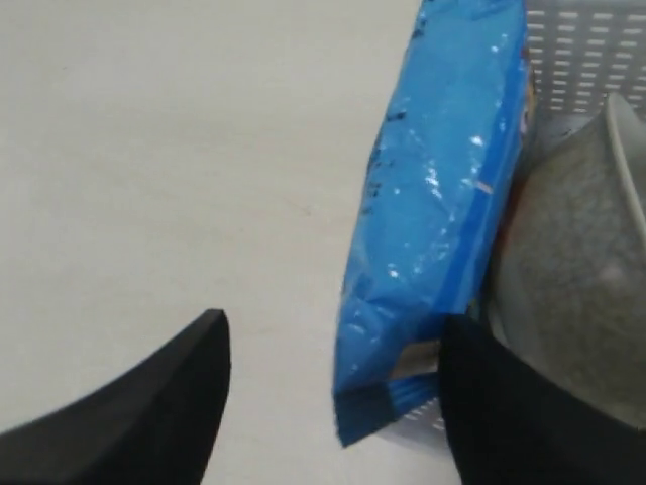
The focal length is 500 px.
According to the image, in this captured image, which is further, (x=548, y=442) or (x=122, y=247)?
(x=122, y=247)

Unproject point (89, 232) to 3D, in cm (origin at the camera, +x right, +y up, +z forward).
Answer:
(-14.3, -0.6, 30.9)

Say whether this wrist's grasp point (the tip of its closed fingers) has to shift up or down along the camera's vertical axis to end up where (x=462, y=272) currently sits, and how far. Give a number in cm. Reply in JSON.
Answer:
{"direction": "up", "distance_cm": 2.2}

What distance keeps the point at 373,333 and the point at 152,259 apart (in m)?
0.211

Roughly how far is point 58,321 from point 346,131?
20.9 cm

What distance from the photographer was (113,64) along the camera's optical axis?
327 mm

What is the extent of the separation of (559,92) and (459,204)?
0.130 m

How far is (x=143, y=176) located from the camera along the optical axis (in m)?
0.302

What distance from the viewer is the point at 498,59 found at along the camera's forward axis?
0.393 ft

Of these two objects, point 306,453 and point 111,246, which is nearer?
point 306,453

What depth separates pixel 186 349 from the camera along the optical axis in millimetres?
94

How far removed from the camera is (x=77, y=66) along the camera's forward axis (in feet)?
1.109

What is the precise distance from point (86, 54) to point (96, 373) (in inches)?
8.16

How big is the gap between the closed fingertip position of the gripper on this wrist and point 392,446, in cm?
12.9

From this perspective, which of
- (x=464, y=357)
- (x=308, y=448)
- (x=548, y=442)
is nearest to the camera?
(x=548, y=442)

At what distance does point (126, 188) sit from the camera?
0.305 metres

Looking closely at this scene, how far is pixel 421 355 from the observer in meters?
0.116

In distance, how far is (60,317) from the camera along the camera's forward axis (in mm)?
305

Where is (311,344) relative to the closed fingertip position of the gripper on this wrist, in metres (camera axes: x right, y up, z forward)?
(-0.007, -0.026, 0.127)

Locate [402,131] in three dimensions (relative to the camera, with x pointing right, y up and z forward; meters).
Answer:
(0.019, 0.022, 0.119)

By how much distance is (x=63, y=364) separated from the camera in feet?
0.978

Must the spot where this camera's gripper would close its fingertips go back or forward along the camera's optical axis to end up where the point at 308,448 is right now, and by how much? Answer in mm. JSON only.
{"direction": "forward", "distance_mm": 119}

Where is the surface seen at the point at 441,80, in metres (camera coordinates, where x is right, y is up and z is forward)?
(0.029, 0.034, 0.121)

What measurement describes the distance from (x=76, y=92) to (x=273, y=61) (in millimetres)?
144

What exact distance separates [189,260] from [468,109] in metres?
0.202

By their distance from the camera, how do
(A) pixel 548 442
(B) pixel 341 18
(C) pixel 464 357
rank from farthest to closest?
(B) pixel 341 18 → (C) pixel 464 357 → (A) pixel 548 442

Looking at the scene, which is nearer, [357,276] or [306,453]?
[357,276]
